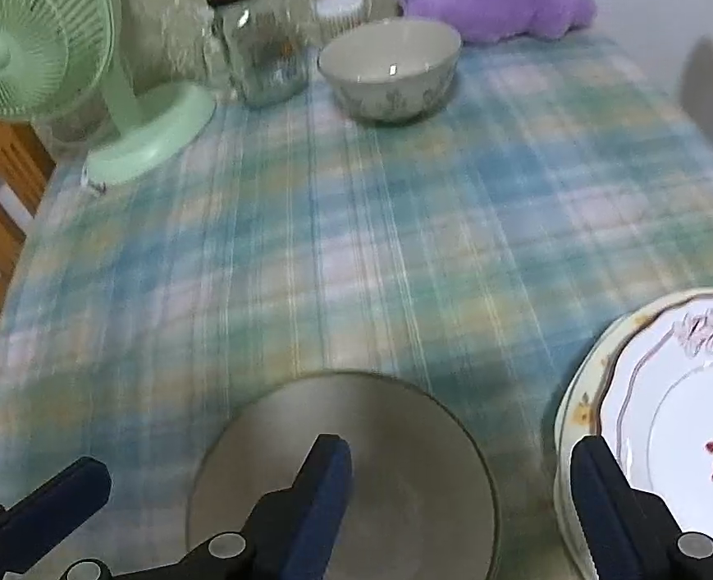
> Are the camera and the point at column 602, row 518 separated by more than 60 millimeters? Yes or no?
Yes
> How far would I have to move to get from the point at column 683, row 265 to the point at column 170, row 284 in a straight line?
388 millimeters
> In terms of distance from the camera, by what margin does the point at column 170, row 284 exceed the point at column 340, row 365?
78 millimeters
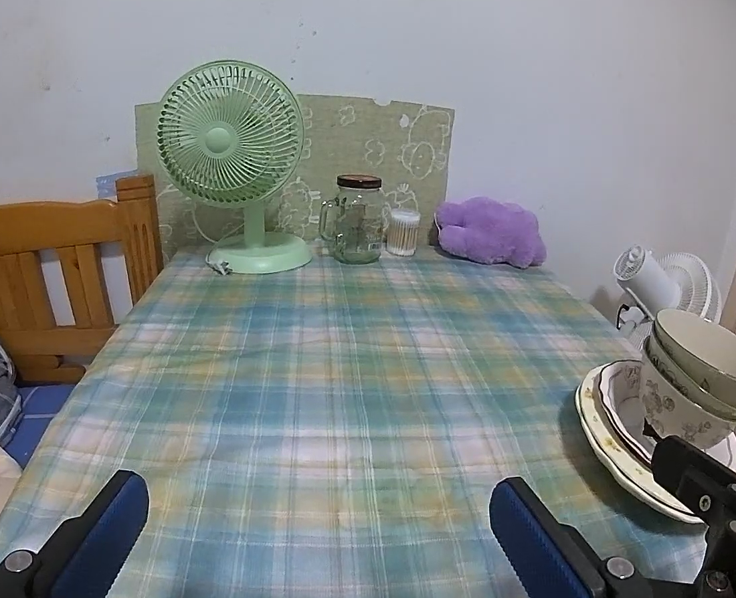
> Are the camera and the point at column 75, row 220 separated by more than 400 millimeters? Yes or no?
Yes
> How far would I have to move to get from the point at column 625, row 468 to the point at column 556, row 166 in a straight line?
718 millimeters
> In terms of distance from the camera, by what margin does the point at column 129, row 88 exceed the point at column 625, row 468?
358 millimeters
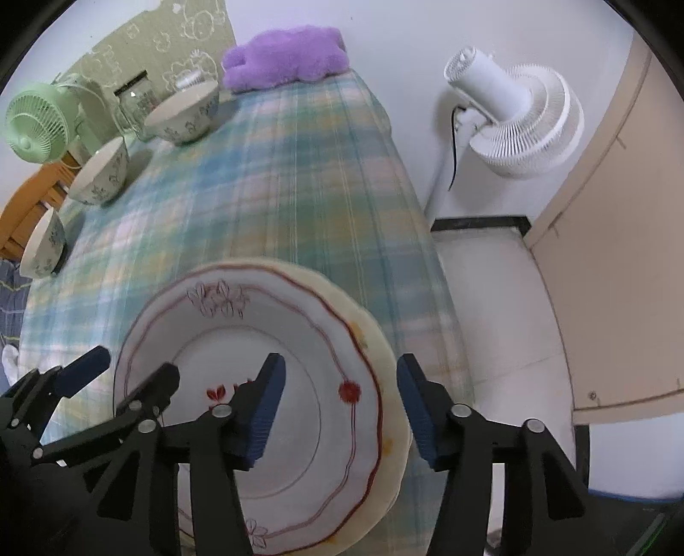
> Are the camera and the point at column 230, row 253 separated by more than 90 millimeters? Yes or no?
Yes
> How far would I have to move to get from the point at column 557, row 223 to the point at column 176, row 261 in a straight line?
1214 millimeters
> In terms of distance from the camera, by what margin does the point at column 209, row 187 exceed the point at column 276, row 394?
158 millimeters
